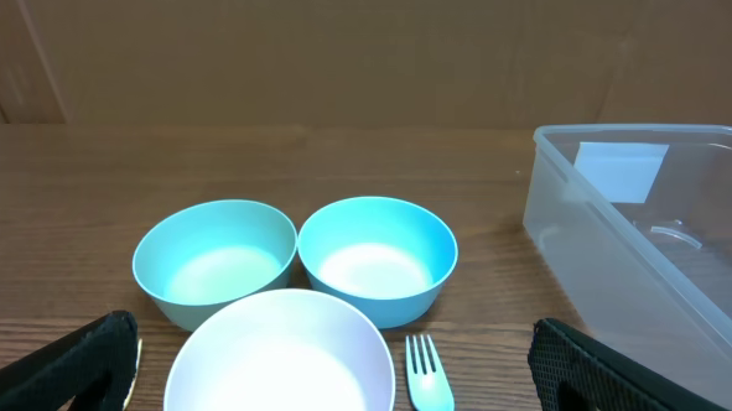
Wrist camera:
- Would a sideways shift to the camera's right take the gripper toward or away from the teal cup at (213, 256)?
- away from
- Mirror this picture across its horizontal midline: is the teal cup now right or left of centre?
- left
